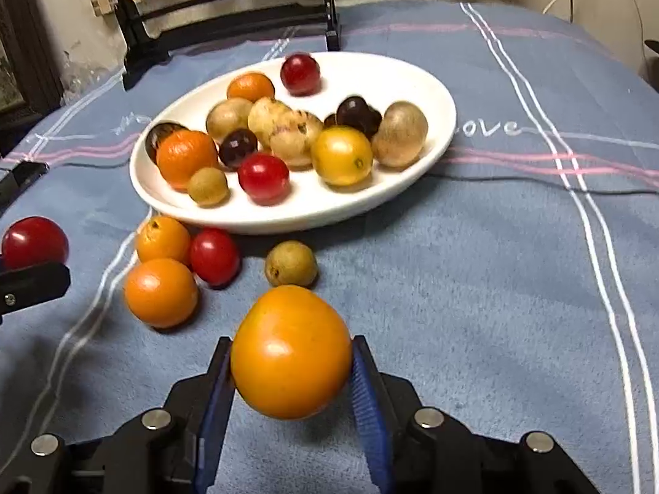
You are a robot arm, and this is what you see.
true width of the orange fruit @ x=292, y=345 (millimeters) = 34
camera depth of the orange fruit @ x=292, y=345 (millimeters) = 99
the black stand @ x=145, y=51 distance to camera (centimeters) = 57
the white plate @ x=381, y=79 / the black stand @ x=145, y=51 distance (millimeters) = 463
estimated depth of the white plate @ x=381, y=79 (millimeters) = 321
